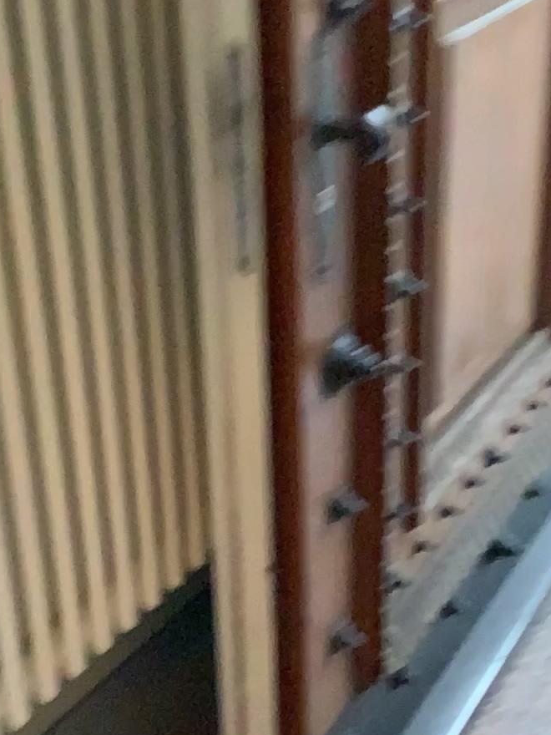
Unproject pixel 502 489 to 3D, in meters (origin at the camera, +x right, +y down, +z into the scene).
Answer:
(0.40, 0.21, 2.30)

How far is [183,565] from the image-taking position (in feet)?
5.84

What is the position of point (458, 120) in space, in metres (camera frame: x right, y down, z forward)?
(0.25, -0.34, 1.80)

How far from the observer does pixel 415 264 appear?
1.77 metres

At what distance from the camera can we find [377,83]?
145 cm

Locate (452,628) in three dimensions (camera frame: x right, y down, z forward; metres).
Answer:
(0.28, 0.42, 2.12)

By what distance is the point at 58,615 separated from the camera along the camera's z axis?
1.54 m

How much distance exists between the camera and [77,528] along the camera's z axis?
1.52 m

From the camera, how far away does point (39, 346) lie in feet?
4.54

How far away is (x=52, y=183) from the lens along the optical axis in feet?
4.32

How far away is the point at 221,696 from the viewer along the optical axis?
160cm

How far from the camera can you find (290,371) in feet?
4.71
